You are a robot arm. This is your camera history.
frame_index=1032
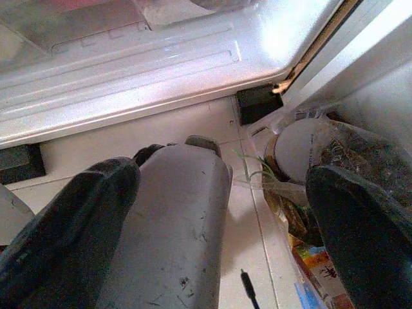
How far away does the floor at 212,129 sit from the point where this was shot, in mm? 532 mm
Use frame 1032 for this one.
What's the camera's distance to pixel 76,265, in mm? 61 mm
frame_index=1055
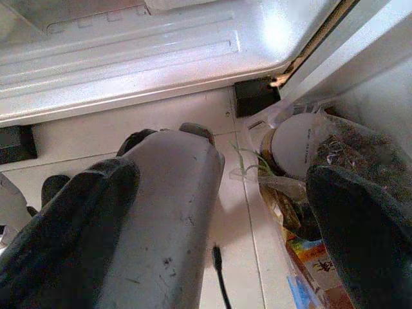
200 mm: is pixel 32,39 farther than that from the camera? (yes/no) yes
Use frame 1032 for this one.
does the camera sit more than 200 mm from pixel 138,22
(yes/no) yes
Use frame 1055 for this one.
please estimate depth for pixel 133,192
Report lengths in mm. 92 mm
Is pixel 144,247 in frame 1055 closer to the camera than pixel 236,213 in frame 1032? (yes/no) yes
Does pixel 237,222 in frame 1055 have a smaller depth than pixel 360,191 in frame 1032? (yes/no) no
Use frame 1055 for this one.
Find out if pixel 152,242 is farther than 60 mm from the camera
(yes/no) yes
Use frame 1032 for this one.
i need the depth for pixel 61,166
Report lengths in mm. 560 mm
